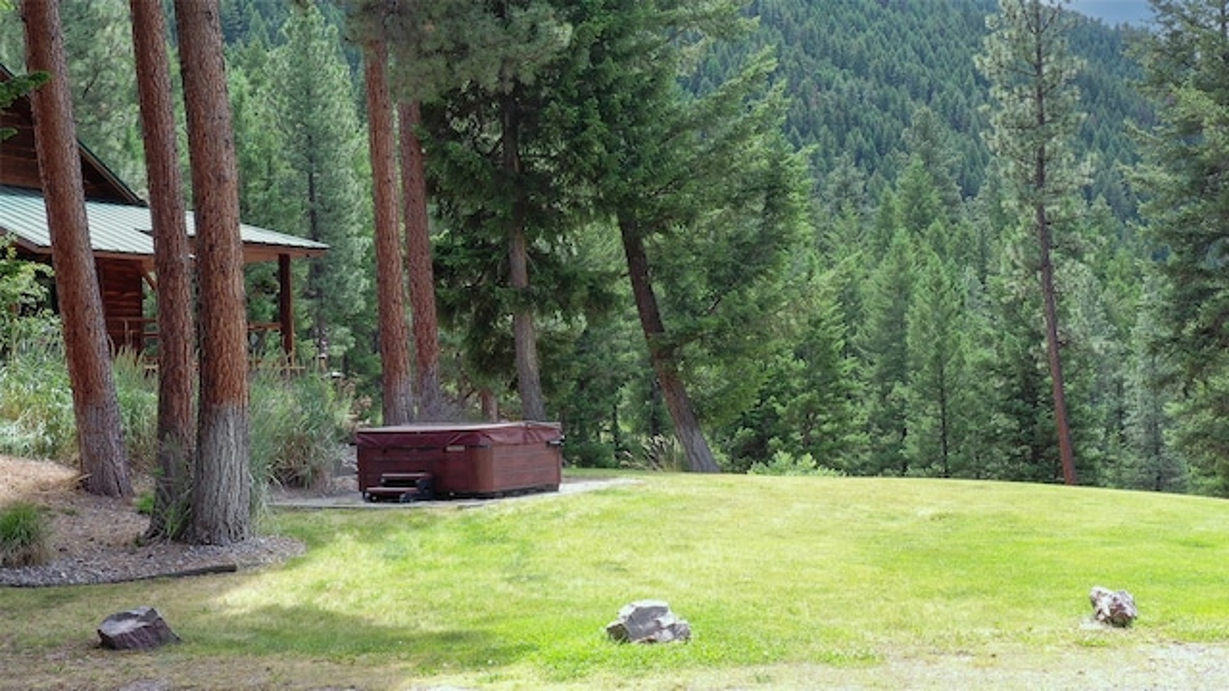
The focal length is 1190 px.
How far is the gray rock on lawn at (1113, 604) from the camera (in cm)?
699.6
